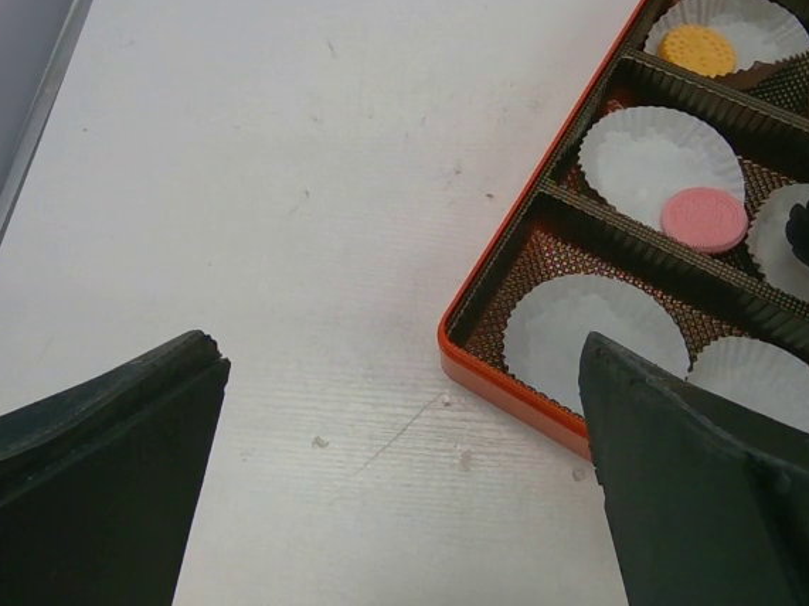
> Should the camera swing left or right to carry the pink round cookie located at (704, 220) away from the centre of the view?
left
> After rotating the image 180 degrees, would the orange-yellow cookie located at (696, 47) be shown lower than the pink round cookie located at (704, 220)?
yes
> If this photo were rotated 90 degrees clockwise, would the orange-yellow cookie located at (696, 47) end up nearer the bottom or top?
bottom
